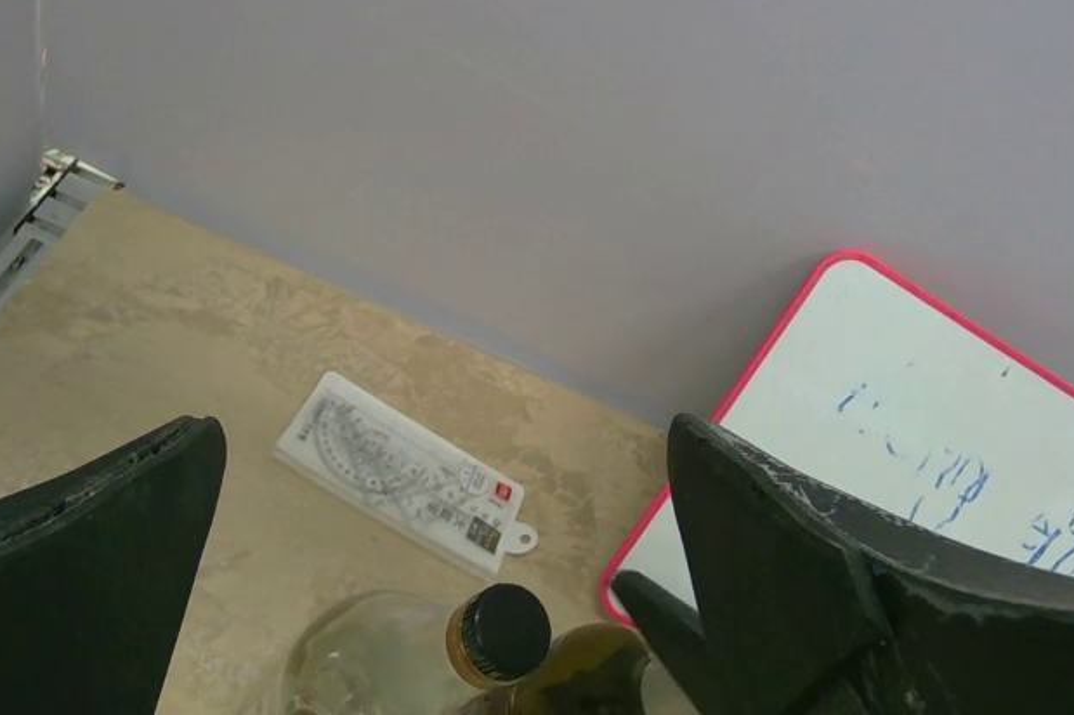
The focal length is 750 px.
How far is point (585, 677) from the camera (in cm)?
29.4
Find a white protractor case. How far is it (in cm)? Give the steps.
Location: (375, 459)
Opposite edges: (298, 411), (529, 550)
Apparent span = sqrt((529 - 298)**2 + (550 - 411)**2) = 270 px
True span ~ 19.2 cm
Depth = focal length * true span / apparent span = 750 * 19.2 / 270 = 53.3 cm
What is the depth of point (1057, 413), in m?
0.485
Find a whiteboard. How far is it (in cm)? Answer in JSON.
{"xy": [885, 398], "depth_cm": 49.0}
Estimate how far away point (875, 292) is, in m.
0.482
